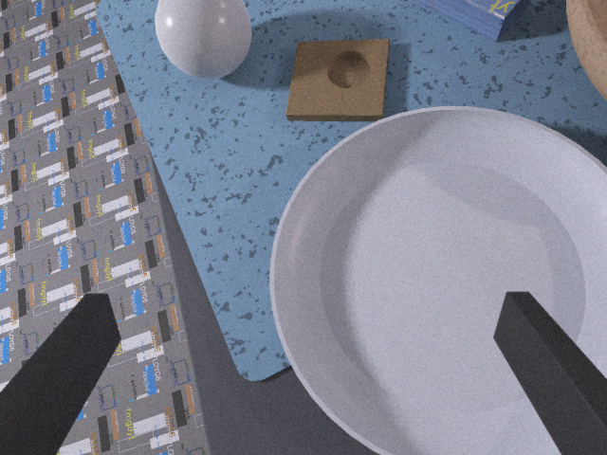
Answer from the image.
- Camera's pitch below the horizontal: 69°
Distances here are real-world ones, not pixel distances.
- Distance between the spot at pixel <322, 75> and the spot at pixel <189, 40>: 93mm
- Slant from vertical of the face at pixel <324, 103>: 90°
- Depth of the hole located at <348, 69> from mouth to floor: 7mm
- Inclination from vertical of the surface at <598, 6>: 62°
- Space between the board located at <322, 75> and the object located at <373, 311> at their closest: 17mm
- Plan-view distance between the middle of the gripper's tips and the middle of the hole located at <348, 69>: 182mm
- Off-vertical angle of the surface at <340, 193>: 66°
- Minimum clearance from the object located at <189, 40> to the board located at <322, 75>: 34mm
